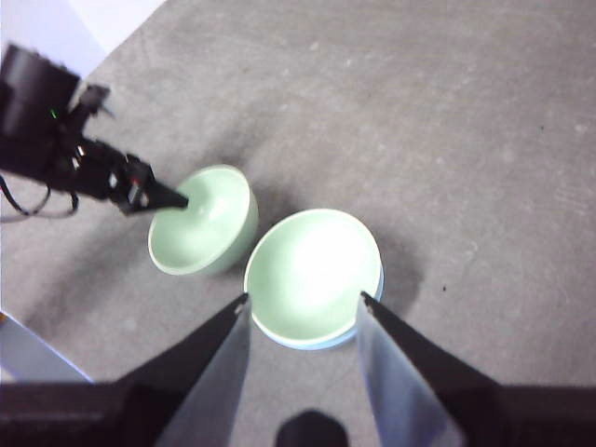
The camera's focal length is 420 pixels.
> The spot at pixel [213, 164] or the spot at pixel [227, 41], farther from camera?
The spot at pixel [227, 41]
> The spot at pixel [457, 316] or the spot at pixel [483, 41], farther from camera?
The spot at pixel [483, 41]
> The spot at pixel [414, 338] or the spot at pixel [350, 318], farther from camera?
The spot at pixel [350, 318]
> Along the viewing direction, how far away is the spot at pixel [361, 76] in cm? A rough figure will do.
63 centimeters
